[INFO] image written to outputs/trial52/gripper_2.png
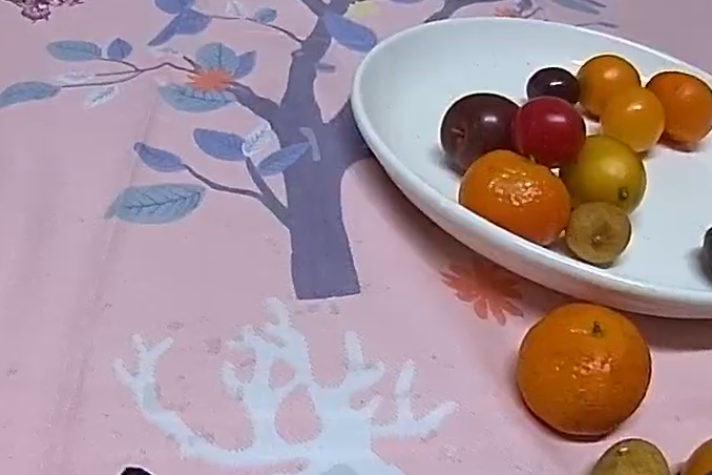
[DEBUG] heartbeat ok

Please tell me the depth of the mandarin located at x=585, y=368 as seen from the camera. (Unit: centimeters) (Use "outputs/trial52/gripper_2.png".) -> 19.2 centimetres or so.
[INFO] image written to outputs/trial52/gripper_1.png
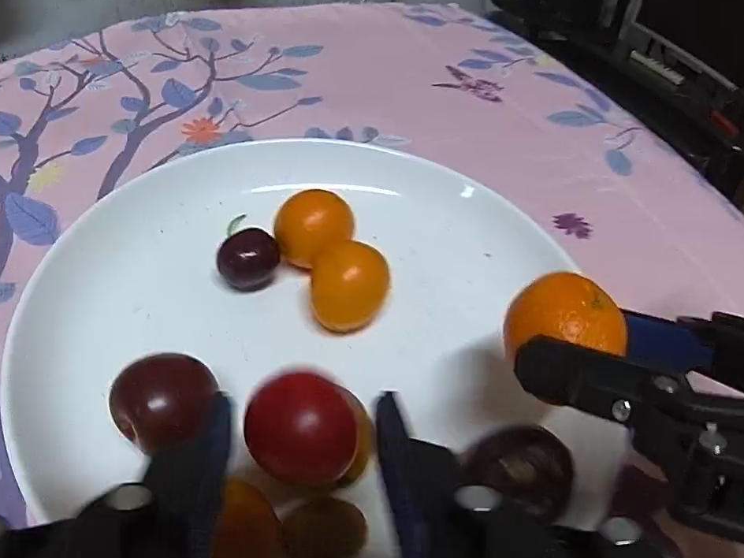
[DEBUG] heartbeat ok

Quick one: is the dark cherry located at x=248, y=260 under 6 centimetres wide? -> Yes.
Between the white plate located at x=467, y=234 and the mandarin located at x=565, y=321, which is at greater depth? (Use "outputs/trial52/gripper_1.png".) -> It would be the white plate.
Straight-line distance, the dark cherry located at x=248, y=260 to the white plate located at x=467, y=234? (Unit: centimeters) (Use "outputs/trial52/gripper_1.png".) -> Approximately 12.2 centimetres.
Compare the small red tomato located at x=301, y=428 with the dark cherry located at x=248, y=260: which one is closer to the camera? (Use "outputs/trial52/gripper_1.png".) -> The small red tomato, by the look of it.
